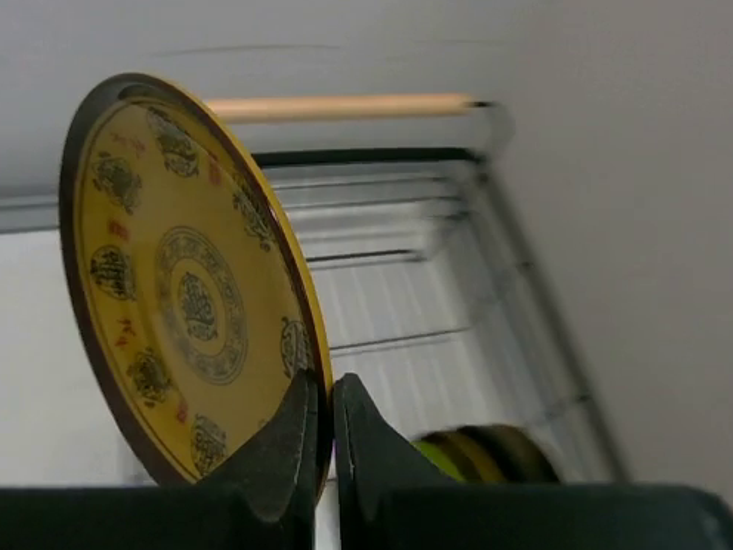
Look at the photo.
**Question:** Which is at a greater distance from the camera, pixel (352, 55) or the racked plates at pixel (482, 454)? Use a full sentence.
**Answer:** Between pixel (352, 55) and the racked plates at pixel (482, 454), the more distant from the lens is pixel (352, 55).

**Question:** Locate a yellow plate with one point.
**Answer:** (186, 306)

